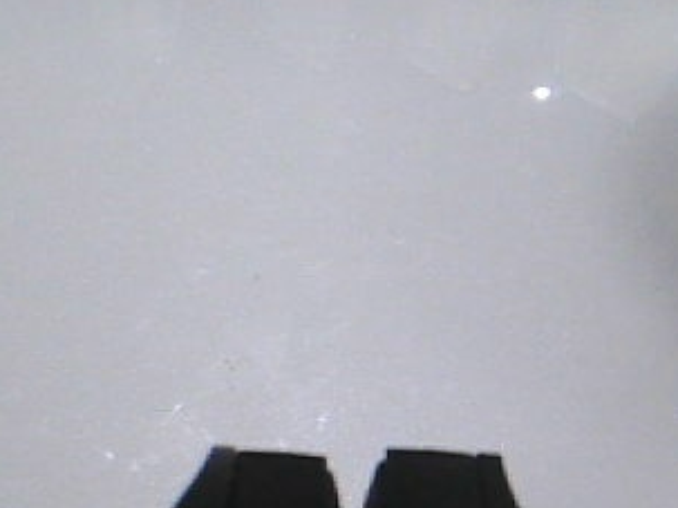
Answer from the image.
Q1. How far into the scene is the spot at 661,86, counting from the camera (millimeters)? No need to be exact.
A1. 522

Q2. I'm wondering how far the spot at 408,168 is from the spot at 300,354. Use millimeters. No need to be exact.
A2. 114

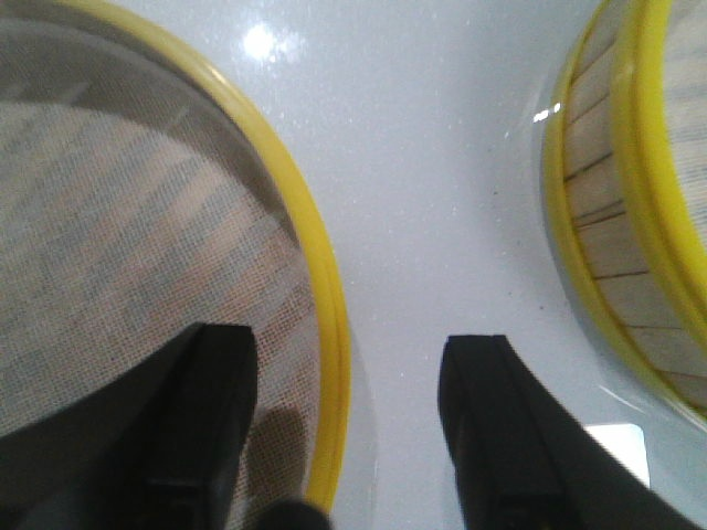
Q3. How far into the scene is the spot at 292,78, counting from the camera (millimeters)? No need to be exact.
A3. 211

Q4. I'm wondering how far the spot at 71,25 is from the spot at 104,392. Use millimeters. No need to be exact.
A4. 124

